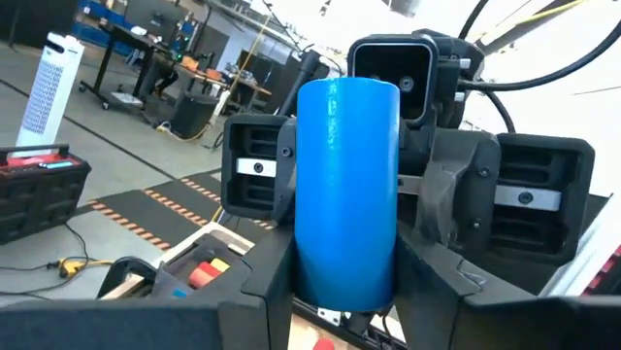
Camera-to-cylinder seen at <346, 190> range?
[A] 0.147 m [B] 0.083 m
B
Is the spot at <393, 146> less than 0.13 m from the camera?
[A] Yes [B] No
A
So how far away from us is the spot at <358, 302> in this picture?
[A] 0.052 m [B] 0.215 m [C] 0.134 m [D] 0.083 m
D
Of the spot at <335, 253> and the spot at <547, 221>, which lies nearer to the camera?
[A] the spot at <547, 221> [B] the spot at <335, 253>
B
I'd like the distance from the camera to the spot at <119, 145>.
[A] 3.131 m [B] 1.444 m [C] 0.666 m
A
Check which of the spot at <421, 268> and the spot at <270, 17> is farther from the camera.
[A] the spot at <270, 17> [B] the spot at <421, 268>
A
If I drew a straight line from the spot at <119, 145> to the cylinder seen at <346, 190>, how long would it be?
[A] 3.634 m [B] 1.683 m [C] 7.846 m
A
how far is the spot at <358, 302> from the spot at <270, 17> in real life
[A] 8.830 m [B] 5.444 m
B
